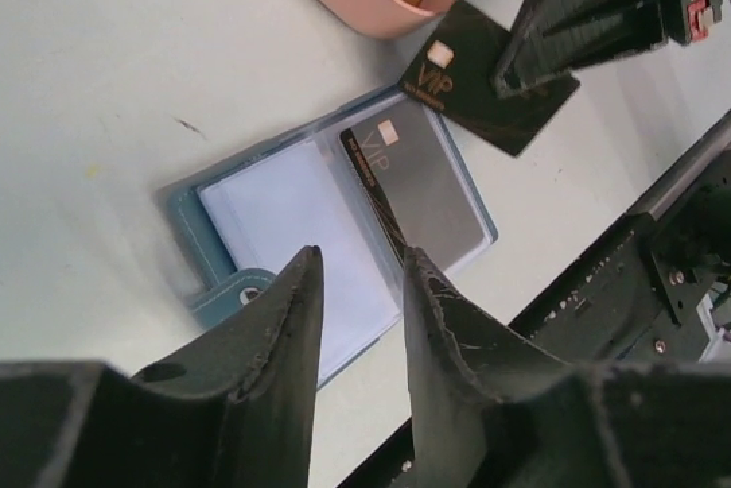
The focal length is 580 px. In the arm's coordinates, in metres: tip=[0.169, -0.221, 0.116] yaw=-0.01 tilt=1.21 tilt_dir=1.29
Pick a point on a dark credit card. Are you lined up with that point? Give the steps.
Dark credit card: pixel (446, 80)
Spot straight below the gripper: (220, 286)
Gap right in the image ≈ 0.102 m
Gap up in the image ≈ 0.105 m
Image right, in the arm's axes = (cos(yaw), sin(yaw)) = (cos(-0.01), sin(-0.01)) = (1.000, -0.010)
Image up, in the arm's axes = (-sin(yaw), cos(yaw)) = (0.010, 1.000)
Move = gap right × image right + gap up × image up = 0.102 × (1.000, -0.010) + 0.105 × (0.010, 1.000) = (0.103, 0.104) m
New position = tip + move = (0.169, -0.221) + (0.103, 0.104) = (0.272, -0.117) m
Distance to move = √(0.103² + 0.104²) = 0.146 m
Lined up (within 0.02 m)? 0.146 ≥ 0.02, so no
